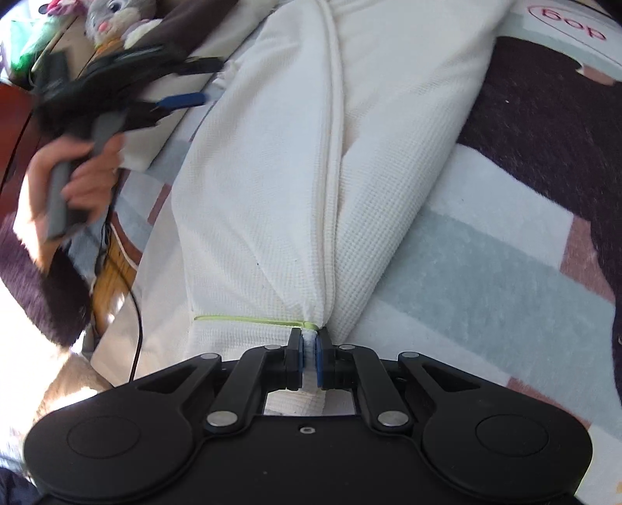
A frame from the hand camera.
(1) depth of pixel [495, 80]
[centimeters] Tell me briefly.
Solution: Maybe 16 centimeters.
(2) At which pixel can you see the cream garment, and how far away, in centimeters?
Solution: [311, 163], 17 centimeters
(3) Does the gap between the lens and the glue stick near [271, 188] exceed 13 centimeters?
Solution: This photo doesn't show any glue stick.
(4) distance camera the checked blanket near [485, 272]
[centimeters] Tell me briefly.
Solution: 15 centimeters or so.
